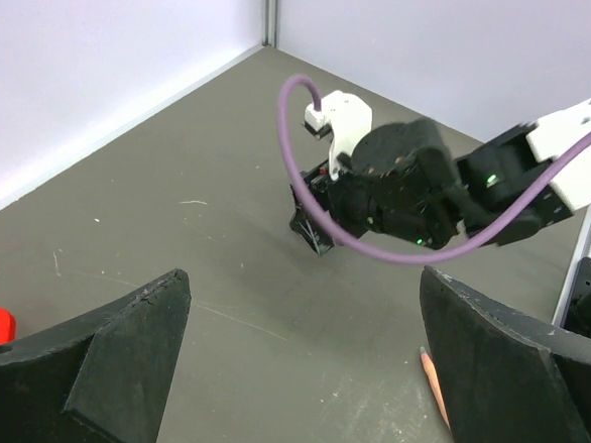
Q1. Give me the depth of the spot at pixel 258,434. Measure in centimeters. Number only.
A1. 40.8

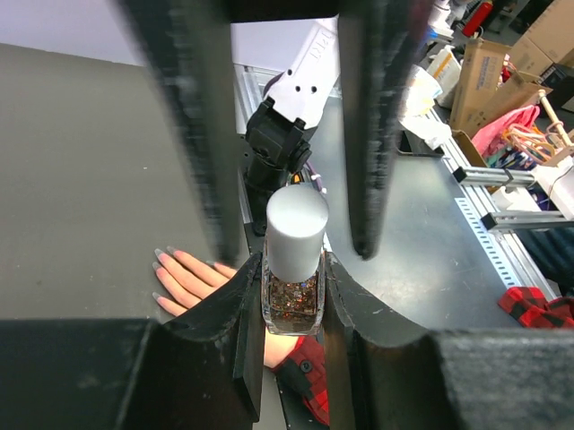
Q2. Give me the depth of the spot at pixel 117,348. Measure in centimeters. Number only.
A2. 3.3

